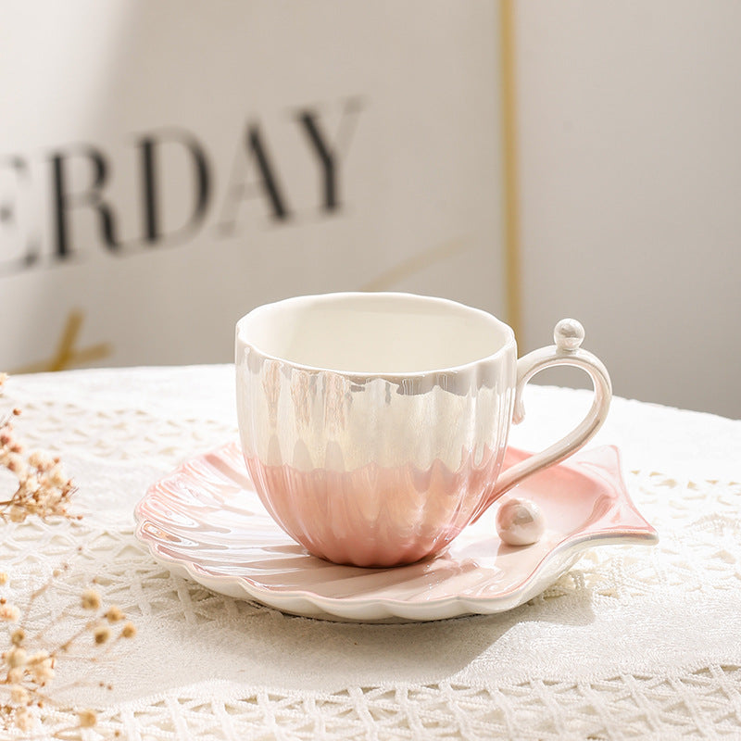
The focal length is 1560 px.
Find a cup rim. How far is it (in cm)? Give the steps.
Position in the image: (378, 374)
Edges: (236, 330), (514, 341)
Span in pixels = √((514 - 236)² + (341 - 330)²) = 278 px
Real span ≈ 8.7 cm
Depth = focal length · real span / span in pixels = 1560 · 8.7 / 278 = 48.8 cm
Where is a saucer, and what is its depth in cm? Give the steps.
Position in the image: (438, 587)
Edges: (149, 546), (657, 539)
Span in pixels = √((657 - 149)² + (546 - 539)²) = 508 px
Real span ≈ 16.5 cm
Depth = focal length · real span / span in pixels = 1560 · 16.5 / 508 = 50.7 cm
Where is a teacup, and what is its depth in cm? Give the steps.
Position in the image: (389, 418)
Edges: (242, 432), (609, 398)
Span in pixels = √((609 - 242)² + (432 - 398)²) = 369 px
Real span ≈ 11.6 cm
Depth = focal length · real span / span in pixels = 1560 · 11.6 / 369 = 49.0 cm
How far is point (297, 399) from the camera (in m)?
0.481
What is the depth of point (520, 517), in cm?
51.4
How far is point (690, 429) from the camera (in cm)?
63.9
